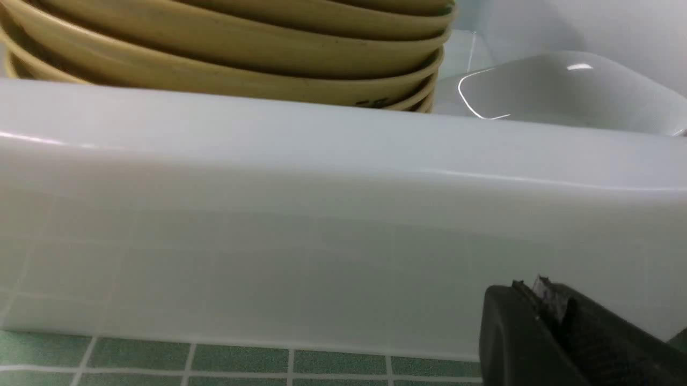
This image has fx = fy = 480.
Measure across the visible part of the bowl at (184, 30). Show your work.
True size ≈ 12.4 cm
Opposite edges: (77, 22), (427, 57)
Apparent size = √((427 − 77)² + (57 − 22)²) = 352 px
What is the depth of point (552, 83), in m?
0.279
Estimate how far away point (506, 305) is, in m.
0.105
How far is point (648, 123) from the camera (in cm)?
24.2
